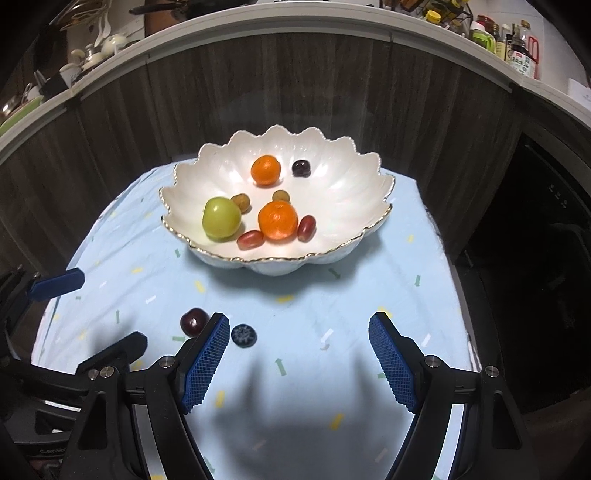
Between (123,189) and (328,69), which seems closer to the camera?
(328,69)

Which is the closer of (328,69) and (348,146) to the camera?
(348,146)

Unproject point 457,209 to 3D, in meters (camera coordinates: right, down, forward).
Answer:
(0.508, -0.145, 0.589)

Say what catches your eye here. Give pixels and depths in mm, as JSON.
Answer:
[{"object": "dark red round cherry", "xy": [193, 321], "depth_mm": 181}, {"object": "round green apple", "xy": [221, 218], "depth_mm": 233}, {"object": "dark blue blueberry", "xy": [244, 335], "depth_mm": 183}, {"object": "dark purple round grape", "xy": [301, 168], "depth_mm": 334}]

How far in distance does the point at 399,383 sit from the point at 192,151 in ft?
2.214

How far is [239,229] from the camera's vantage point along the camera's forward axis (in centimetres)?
27.1

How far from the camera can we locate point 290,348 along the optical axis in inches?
7.34

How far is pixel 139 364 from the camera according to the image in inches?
6.43

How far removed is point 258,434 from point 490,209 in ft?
2.497

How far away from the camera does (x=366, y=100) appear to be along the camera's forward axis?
1.343 feet

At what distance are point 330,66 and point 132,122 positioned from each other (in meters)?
0.567

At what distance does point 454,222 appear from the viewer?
2.063 feet

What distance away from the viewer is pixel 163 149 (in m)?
0.538

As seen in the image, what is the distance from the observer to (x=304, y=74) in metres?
0.379

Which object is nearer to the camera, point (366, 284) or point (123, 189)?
point (366, 284)

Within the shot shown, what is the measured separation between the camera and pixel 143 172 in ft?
1.968

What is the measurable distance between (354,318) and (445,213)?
614 millimetres

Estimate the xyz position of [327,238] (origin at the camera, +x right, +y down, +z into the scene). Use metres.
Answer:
(0.032, -0.018, 0.259)
